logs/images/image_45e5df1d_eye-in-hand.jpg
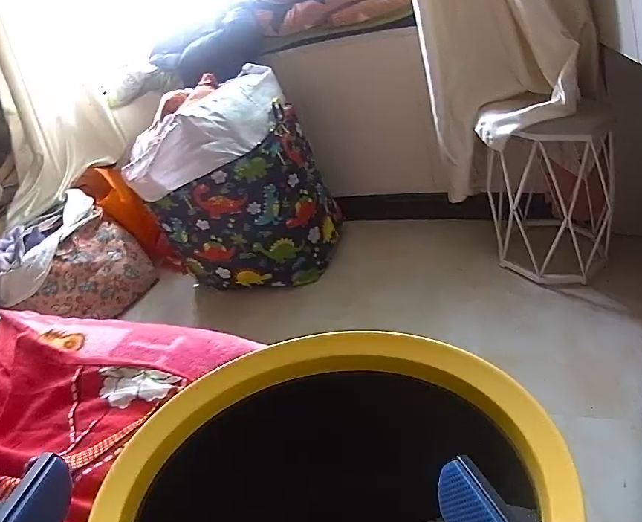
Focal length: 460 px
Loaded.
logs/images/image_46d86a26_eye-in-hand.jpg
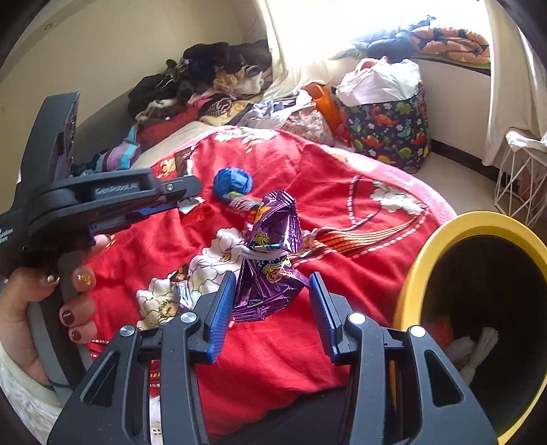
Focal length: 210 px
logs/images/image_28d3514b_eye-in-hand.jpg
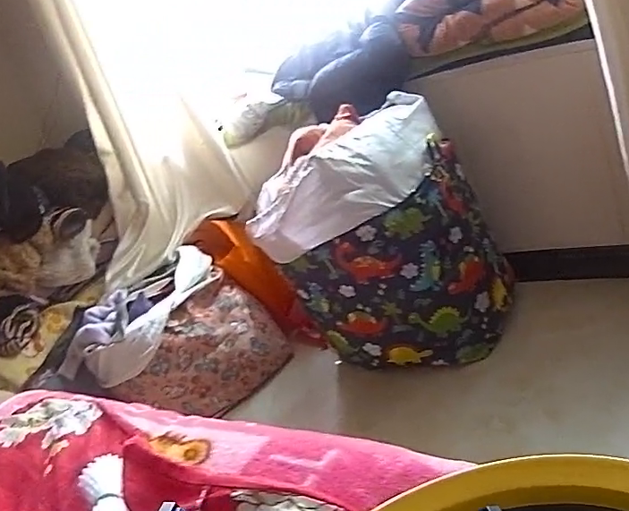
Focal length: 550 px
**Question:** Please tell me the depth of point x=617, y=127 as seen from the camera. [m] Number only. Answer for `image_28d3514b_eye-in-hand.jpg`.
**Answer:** 1.01

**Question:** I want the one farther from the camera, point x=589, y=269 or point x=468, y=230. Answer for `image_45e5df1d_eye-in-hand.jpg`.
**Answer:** point x=468, y=230

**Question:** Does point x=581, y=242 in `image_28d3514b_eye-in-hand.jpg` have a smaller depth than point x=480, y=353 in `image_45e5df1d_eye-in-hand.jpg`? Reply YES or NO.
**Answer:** NO

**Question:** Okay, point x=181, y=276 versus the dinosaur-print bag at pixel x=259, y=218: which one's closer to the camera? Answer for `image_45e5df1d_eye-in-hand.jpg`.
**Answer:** dinosaur-print bag at pixel x=259, y=218

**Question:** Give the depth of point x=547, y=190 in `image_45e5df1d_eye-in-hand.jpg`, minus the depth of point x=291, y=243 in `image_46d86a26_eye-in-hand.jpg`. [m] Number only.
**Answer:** 1.19

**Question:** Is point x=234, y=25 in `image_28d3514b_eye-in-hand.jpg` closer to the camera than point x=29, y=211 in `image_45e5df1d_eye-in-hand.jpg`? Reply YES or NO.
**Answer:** NO

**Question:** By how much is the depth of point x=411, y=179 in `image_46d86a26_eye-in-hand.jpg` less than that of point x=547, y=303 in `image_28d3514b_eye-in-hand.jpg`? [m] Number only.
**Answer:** 1.09

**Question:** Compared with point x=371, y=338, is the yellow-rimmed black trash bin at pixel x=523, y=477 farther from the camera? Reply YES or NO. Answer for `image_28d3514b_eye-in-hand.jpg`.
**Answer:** NO

